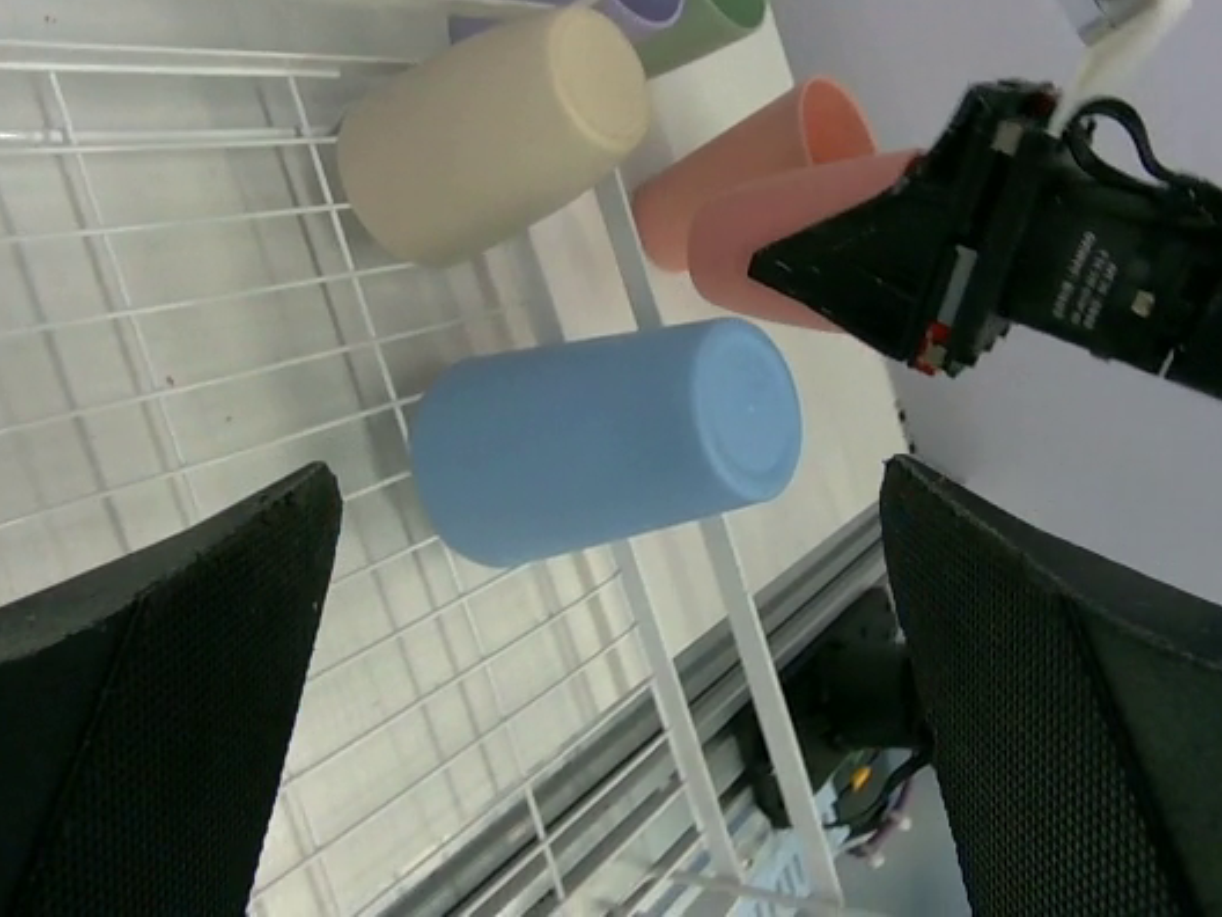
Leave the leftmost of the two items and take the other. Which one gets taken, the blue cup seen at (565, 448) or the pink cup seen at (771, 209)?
the pink cup

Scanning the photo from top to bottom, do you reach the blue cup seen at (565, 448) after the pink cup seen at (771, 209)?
yes

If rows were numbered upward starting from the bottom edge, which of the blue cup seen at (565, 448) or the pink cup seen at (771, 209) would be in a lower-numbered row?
the blue cup

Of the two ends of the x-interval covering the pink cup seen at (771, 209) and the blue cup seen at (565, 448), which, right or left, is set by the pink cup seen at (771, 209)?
right

